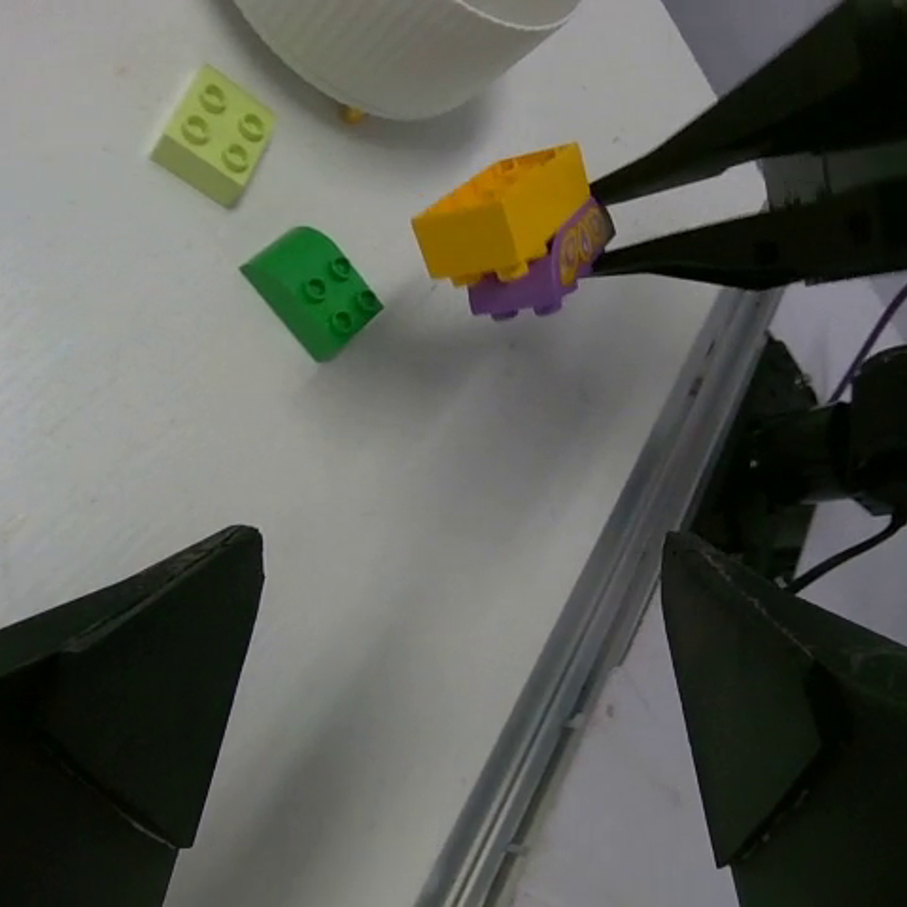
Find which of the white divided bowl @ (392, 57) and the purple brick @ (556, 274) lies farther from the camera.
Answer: Farther: the white divided bowl
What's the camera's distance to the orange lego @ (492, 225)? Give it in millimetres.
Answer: Close to 211 millimetres.
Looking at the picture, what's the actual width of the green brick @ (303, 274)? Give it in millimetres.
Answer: 47 millimetres, roughly.
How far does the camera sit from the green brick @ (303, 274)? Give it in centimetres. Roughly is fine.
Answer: Somewhere near 29 centimetres.
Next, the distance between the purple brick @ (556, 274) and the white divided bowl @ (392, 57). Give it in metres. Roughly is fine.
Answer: My estimate is 0.13 metres.
